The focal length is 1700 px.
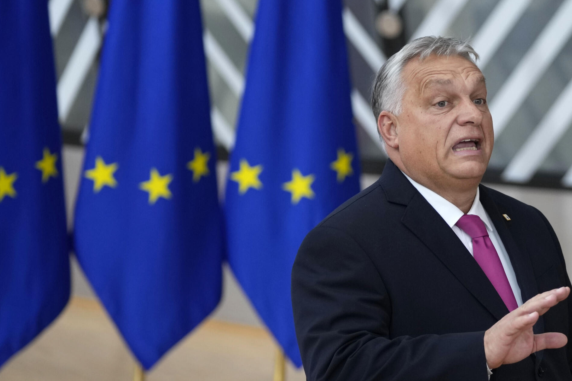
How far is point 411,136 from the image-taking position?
3400mm

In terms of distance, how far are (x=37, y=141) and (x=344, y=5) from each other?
18.1 ft

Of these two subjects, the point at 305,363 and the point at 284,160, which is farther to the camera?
the point at 284,160

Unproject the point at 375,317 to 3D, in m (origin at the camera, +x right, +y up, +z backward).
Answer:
(0.16, -0.22, -2.98)

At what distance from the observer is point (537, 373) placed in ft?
10.5

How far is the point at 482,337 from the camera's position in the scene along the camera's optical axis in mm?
2823

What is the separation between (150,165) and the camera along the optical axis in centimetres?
765

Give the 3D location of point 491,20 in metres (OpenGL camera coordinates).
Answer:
(1.40, 1.16, -11.54)

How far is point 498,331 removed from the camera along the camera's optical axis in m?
2.75

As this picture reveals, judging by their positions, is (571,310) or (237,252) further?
(237,252)

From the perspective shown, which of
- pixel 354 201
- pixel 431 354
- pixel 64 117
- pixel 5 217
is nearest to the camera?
pixel 431 354

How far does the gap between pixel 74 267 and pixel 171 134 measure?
624cm

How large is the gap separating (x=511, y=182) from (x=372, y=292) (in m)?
8.60

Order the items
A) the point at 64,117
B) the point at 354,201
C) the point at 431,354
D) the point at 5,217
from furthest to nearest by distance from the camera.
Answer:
the point at 64,117, the point at 5,217, the point at 354,201, the point at 431,354

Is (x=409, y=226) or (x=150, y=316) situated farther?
(x=150, y=316)

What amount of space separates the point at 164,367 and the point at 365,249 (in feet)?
24.6

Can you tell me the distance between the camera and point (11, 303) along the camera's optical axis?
23.6 ft

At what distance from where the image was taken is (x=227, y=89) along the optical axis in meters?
13.3

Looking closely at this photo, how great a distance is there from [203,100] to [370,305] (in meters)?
4.96

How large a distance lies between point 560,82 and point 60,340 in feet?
12.4

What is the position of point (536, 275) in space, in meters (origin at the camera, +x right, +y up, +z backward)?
(0.51, -0.17, -3.48)

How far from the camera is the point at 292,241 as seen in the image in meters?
7.83

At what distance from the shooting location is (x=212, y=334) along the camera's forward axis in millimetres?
12547
